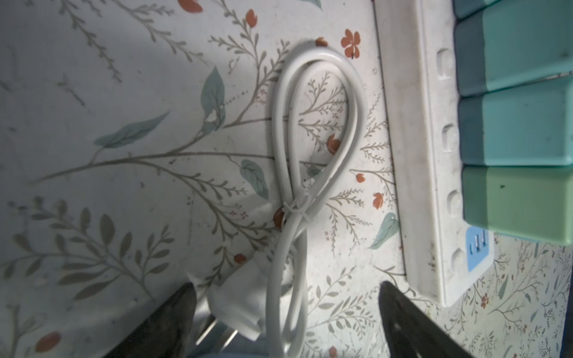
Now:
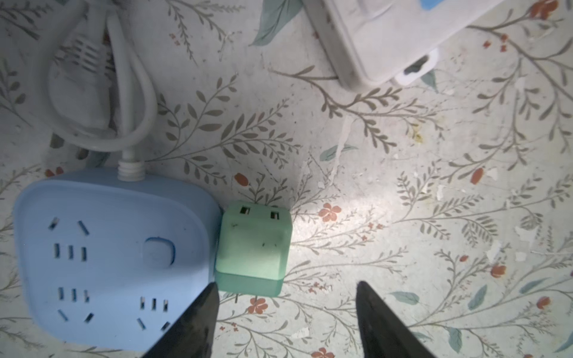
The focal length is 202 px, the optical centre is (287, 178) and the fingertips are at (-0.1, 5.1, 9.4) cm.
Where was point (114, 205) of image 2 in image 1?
out of view
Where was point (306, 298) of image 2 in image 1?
out of view
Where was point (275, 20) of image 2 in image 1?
[384, 235]
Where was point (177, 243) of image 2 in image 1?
out of view
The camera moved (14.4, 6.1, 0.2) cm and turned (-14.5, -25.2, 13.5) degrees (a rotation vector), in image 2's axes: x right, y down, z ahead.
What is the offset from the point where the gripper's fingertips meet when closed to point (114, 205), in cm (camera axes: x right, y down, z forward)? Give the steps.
In image 1: out of view, so can't triangulate
Depth by eye: about 9.9 cm
Right of the camera: about -8.6 cm
Down from the camera: about 1.2 cm
From the fingertips = (right, down, depth) - fingertips = (-8.6, 1.2, 9.9) - (-0.1, 5.1, 9.4) = (-8.5, -3.9, 0.5) cm
Would the fingertips close on that exact spot? no
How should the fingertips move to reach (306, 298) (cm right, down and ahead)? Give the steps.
In image 1: out of view, so can't triangulate
Depth by eye: about 15.5 cm
Right of the camera: about 1.5 cm
Down from the camera: about 8.6 cm
From the fingertips = (right, down, depth) - fingertips = (1.5, 8.6, 15.5) - (-0.1, 5.1, 9.4) = (1.6, 3.5, 6.1) cm
Would the fingertips close on that exact spot? no
